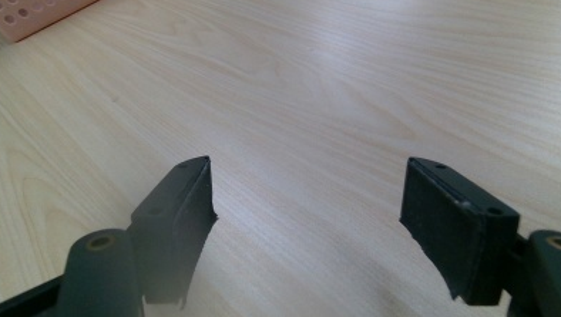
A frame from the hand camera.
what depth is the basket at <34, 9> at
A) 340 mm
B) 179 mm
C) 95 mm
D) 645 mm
A
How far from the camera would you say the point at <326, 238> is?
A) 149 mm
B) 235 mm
A
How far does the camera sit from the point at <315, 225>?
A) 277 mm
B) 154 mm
B
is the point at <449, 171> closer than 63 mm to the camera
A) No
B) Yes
A
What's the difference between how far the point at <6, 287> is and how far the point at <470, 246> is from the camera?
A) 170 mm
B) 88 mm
B
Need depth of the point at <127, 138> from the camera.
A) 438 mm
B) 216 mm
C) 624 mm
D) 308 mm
B
